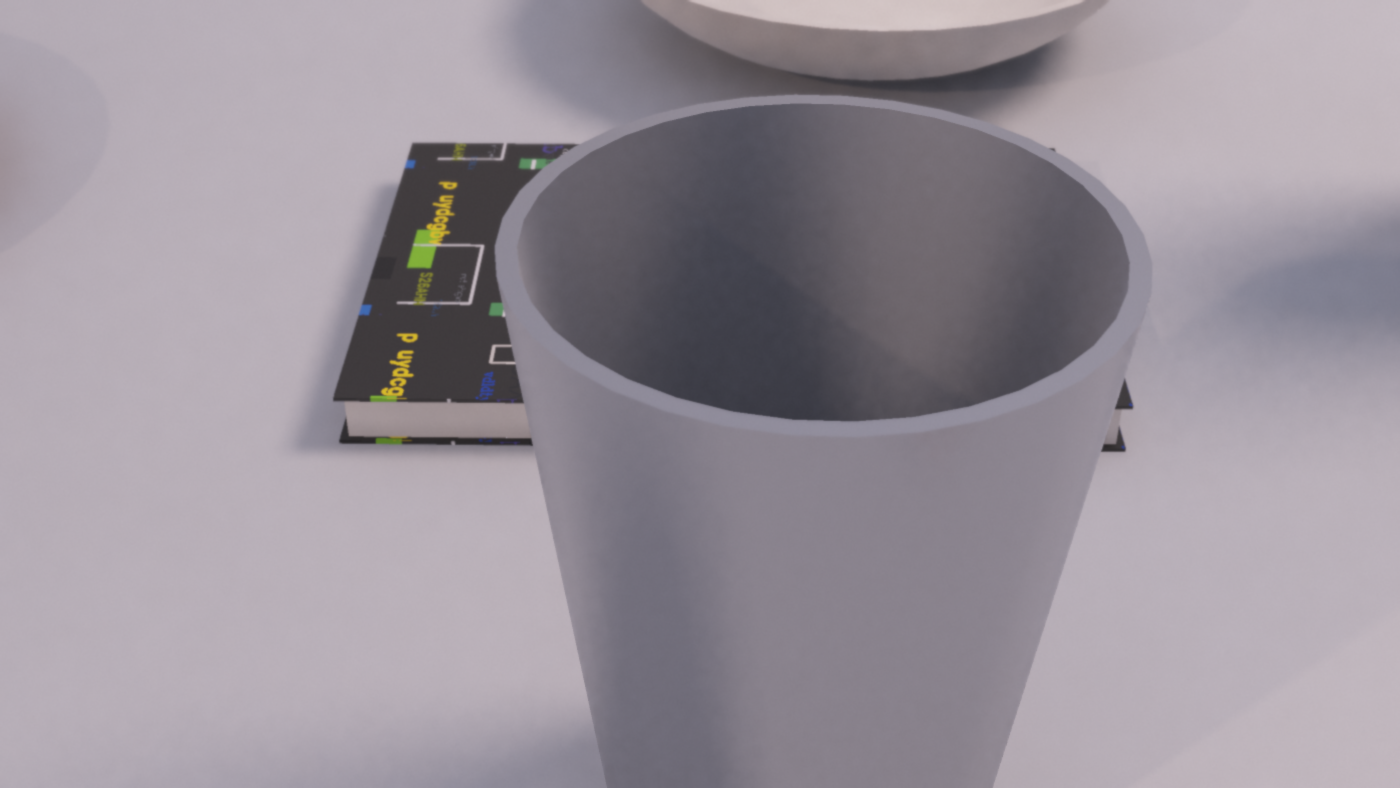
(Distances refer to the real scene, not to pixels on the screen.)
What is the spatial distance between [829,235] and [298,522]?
0.145 meters

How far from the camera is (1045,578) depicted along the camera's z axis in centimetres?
24.6

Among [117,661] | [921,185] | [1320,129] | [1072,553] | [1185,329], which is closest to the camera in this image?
[921,185]

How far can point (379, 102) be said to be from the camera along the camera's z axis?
0.531 m

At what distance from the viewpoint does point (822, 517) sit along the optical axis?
0.217 meters

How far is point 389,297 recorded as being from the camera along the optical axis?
1.380 ft

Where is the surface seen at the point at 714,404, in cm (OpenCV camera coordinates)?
(0.2, 0.2, 29.9)

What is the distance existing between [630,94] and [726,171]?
262 mm

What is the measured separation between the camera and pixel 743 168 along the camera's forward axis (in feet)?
0.921

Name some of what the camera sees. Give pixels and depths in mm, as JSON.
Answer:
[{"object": "cup", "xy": [813, 532], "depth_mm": 219}]

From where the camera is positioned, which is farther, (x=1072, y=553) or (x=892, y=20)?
(x=892, y=20)

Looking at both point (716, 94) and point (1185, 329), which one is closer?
point (1185, 329)

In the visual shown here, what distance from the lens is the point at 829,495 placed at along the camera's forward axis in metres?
0.214

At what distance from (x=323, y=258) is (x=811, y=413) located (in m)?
0.197

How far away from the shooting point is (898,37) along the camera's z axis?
48.8 centimetres

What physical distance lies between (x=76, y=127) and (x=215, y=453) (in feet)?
0.560

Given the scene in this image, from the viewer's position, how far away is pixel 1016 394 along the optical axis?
8.45 inches

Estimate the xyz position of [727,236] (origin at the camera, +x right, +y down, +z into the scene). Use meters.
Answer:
(0.004, -0.025, 0.286)
